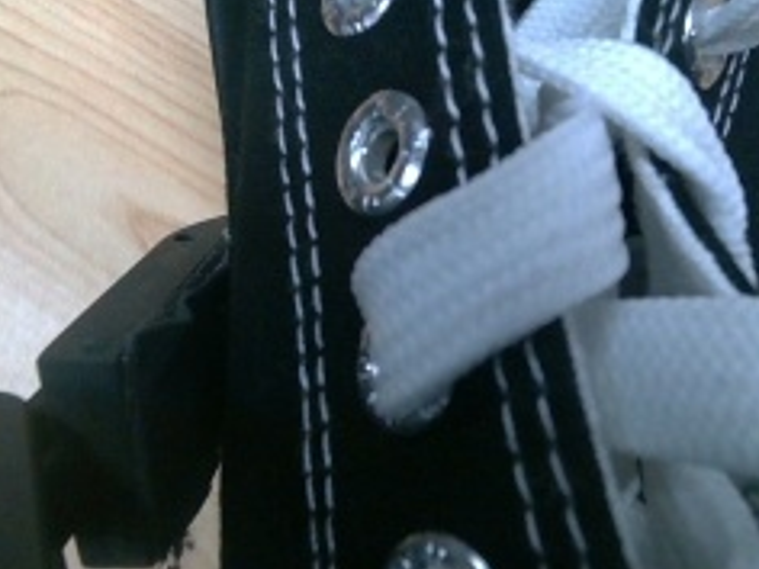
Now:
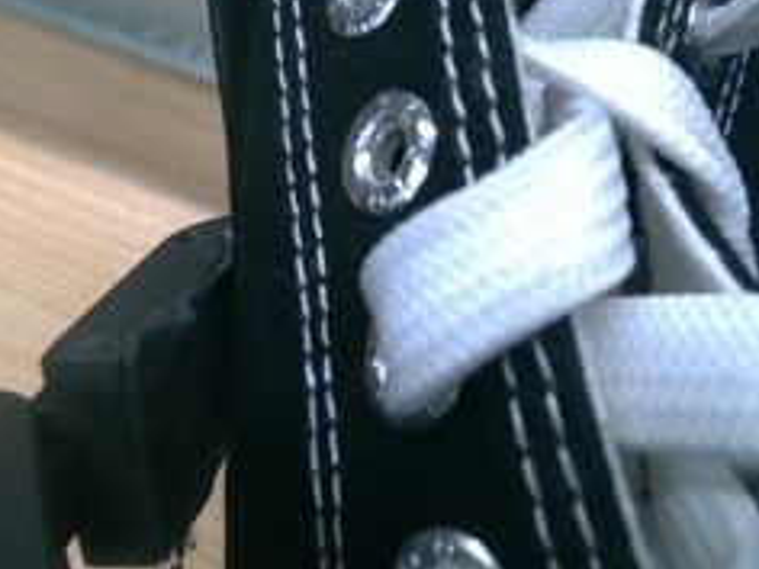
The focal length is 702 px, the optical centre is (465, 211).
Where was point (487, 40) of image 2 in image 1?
moved
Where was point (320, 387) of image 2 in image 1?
moved
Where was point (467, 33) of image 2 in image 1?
moved
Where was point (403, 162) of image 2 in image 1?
moved
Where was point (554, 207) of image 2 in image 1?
moved
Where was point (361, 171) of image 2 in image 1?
moved
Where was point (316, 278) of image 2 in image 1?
moved
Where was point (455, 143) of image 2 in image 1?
moved
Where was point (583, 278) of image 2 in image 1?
moved
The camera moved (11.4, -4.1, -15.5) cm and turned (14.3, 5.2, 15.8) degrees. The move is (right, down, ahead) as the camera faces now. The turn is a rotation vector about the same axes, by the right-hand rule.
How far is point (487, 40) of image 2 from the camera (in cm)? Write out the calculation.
Match in image 1: it moved, so can't triangulate
Depth ≈ 6.0 cm
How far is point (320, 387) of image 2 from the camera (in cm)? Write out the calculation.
Match in image 1: it moved, so can't triangulate
Depth ≈ 6.4 cm
